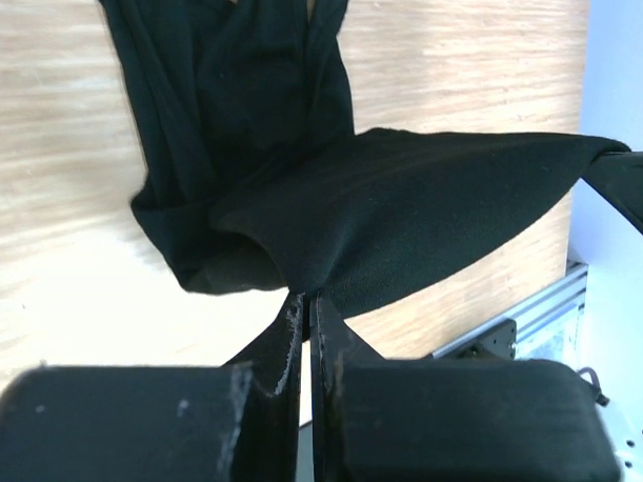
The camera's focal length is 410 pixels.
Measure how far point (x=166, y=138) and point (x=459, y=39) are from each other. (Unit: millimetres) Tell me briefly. The distance is about 308 mm.
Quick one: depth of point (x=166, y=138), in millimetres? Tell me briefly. Its depth is about 274 mm.
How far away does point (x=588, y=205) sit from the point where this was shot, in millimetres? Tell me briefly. Looks like 642 mm.
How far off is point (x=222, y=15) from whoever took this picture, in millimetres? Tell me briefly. It's 278 mm away.
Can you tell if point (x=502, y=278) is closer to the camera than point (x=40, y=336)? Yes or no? no
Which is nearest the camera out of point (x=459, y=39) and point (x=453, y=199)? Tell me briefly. That's point (x=453, y=199).
